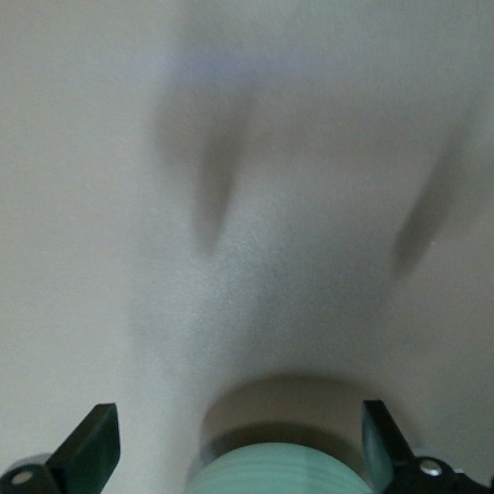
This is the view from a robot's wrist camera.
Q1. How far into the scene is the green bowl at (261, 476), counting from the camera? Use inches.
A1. 8.3 inches

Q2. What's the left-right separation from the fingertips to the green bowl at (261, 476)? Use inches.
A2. 0.3 inches to the right

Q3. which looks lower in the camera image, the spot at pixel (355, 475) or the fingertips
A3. the spot at pixel (355, 475)

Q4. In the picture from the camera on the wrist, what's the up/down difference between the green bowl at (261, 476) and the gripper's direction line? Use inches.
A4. 2.3 inches down

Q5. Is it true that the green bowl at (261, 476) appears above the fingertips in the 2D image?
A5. no

